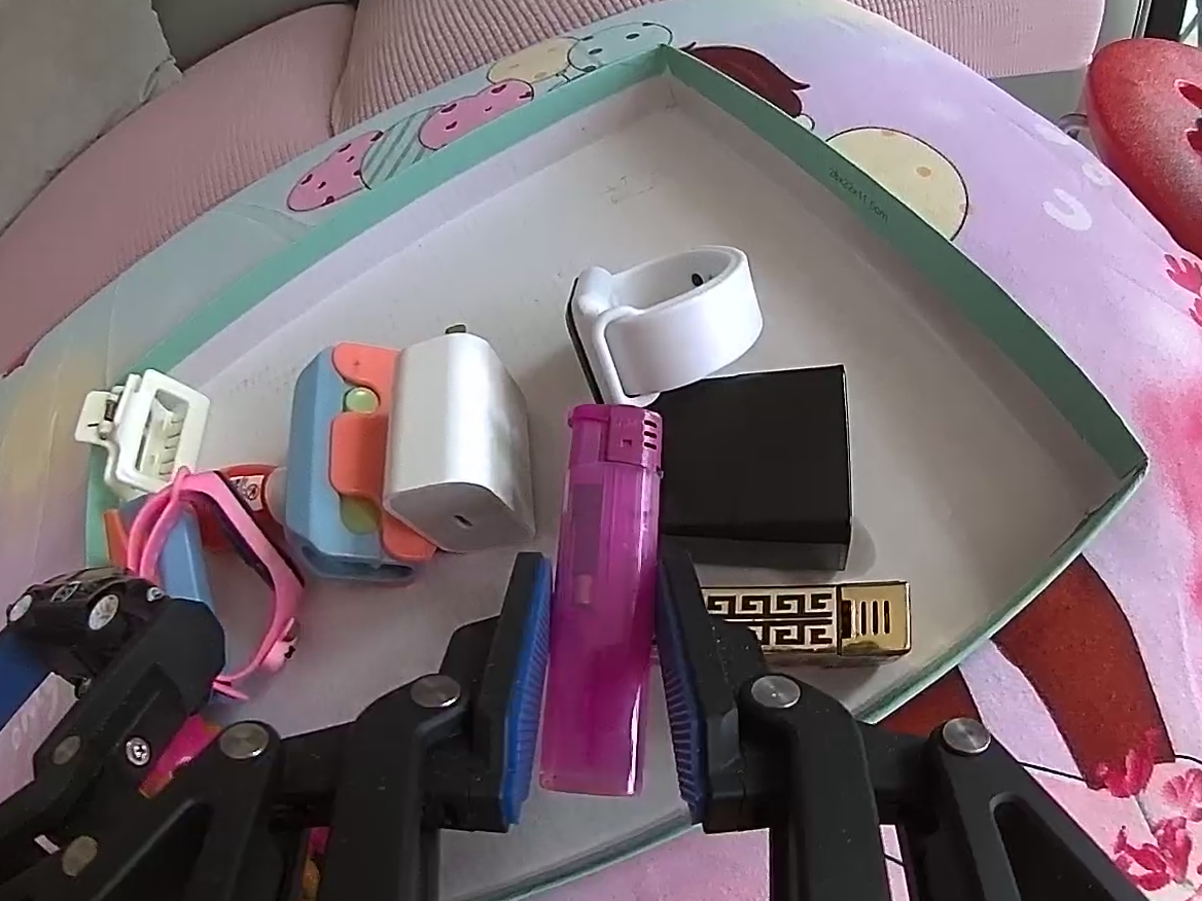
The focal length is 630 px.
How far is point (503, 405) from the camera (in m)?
0.157
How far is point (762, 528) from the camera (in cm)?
12.5
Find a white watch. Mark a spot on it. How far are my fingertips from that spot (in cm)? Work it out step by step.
Where the fingertips would meet: at (599, 581), depth ≈ 12.9 cm
White watch: at (653, 327), depth ≈ 13.7 cm
Ahead = object depth - fingertip depth = 13.7 - 12.9 = 0.8 cm
Right of the fingertips ≈ 1.2 cm
Down from the fingertips ≈ -5.4 cm
Total distance = sqrt(ahead^2 + right^2 + down^2) = sqrt(0.8^2 + 1.2^2 + (-5.4)^2) = 5.6 cm
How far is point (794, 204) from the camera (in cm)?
20.0
